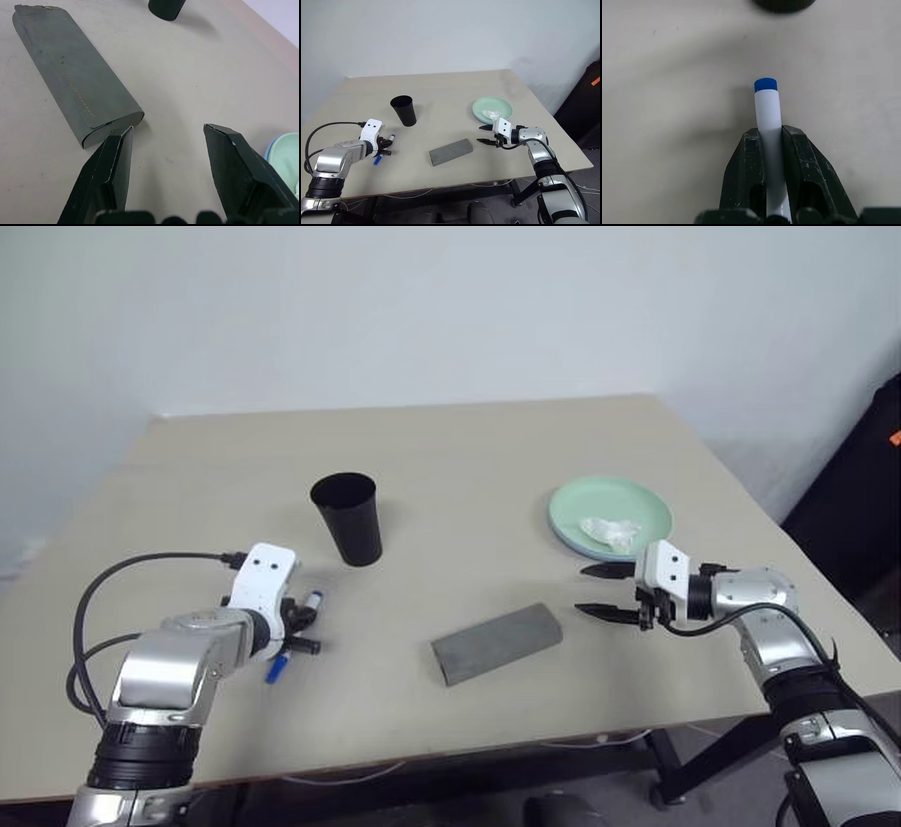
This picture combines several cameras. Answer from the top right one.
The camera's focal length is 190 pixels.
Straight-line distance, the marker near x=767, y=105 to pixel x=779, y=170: 33 mm.
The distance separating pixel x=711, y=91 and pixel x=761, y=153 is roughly 60 mm.
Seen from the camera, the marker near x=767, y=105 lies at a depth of 95 mm.
